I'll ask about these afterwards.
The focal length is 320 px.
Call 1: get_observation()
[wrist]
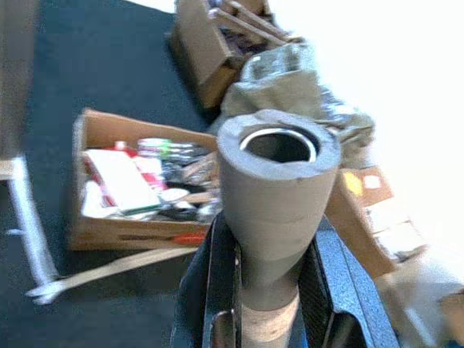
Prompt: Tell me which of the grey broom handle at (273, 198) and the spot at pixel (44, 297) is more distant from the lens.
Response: The spot at pixel (44, 297)

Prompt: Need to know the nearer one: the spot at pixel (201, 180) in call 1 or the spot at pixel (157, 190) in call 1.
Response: The spot at pixel (157, 190) in call 1

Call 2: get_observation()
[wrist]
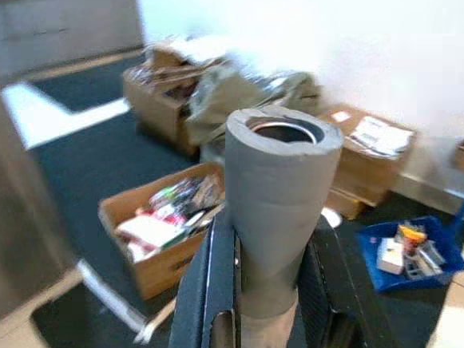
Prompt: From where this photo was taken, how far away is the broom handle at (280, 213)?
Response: ~7.2 centimeters

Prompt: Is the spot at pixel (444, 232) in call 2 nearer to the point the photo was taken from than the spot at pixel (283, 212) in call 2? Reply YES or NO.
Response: NO

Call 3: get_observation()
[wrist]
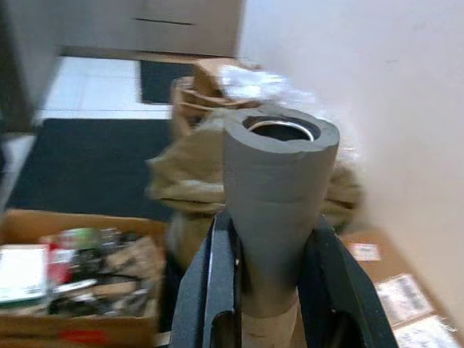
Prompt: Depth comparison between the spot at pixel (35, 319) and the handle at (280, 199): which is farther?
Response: The spot at pixel (35, 319)

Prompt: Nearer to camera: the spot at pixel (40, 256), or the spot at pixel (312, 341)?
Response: The spot at pixel (312, 341)

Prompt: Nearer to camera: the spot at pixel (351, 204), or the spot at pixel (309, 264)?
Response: The spot at pixel (309, 264)

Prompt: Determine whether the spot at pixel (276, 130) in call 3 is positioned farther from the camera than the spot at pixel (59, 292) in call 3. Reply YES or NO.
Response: NO

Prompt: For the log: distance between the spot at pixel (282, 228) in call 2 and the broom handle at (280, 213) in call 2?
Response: ~0.4 centimeters

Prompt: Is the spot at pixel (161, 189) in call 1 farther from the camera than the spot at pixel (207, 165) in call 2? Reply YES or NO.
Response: NO

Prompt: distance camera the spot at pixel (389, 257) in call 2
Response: ~105.2 centimeters

